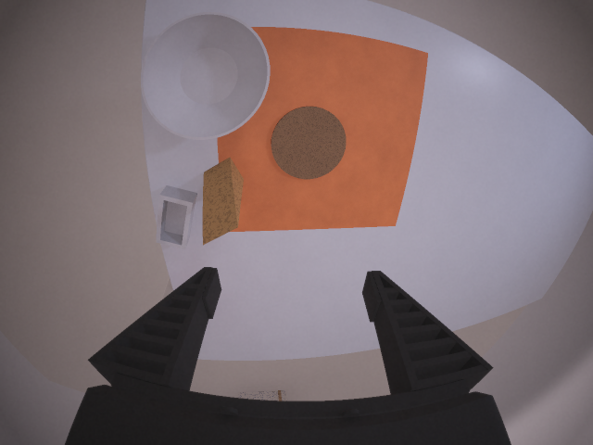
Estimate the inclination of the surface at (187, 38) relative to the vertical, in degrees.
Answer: 46
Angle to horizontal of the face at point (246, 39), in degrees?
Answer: 49
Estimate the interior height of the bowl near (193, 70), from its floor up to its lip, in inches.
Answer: 1.4
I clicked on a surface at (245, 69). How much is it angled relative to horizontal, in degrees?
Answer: 42
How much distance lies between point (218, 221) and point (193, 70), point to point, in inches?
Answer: 7.2
